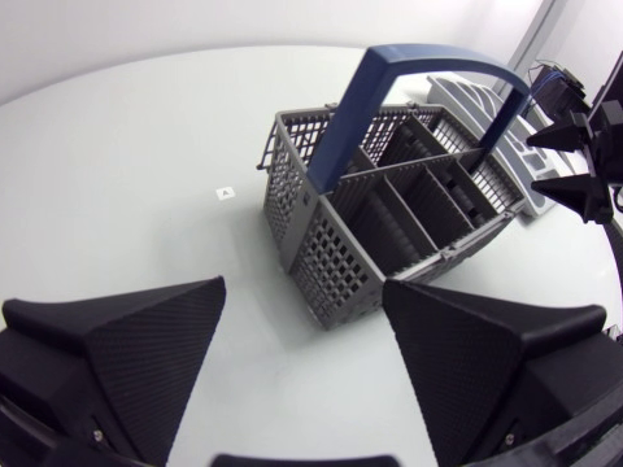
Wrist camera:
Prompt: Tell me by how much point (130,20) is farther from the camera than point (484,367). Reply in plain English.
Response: Looks like 295 millimeters.

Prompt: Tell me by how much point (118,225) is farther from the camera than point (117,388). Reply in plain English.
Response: Looks like 204 millimeters.

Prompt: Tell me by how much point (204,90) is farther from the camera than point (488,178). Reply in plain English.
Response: Looks like 122 millimeters.

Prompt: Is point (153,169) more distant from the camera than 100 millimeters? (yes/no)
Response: Yes.

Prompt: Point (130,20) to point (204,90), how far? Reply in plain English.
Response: About 228 millimeters apart.

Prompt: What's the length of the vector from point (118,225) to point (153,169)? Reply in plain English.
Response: 81 millimeters

